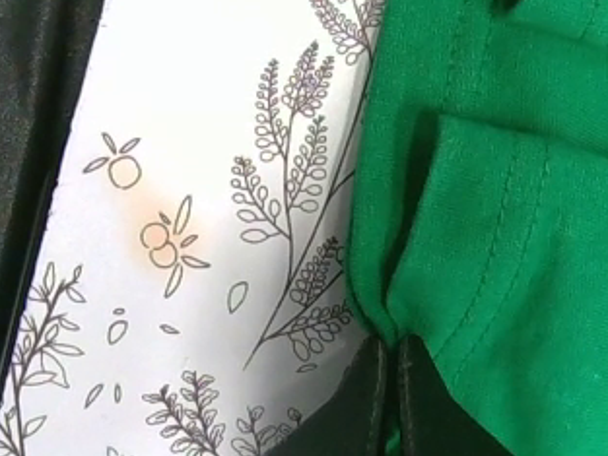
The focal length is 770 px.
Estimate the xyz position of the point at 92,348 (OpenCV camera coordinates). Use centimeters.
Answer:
(-4.0, 2.3, 14.9)

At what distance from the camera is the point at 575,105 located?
13.8 cm

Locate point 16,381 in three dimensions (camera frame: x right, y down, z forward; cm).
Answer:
(-5.4, 2.9, 15.1)

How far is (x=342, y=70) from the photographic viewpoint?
138 mm

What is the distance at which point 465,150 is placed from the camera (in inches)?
5.45

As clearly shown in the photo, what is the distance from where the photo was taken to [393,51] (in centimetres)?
13.6

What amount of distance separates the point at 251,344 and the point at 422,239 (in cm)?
3.9

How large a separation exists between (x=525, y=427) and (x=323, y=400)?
4.1 cm

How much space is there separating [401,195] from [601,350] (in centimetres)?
5.1

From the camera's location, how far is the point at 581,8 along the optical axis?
0.433 ft

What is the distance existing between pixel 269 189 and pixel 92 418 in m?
0.06

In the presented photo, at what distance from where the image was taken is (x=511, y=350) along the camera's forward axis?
147mm

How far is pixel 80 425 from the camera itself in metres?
0.15

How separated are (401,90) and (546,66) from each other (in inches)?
1.08

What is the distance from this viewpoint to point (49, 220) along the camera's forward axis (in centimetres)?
14.3

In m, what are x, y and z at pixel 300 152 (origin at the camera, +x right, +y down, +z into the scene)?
(0.000, -0.014, 0.141)

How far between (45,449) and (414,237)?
0.08 m

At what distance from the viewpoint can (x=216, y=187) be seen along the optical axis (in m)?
0.14
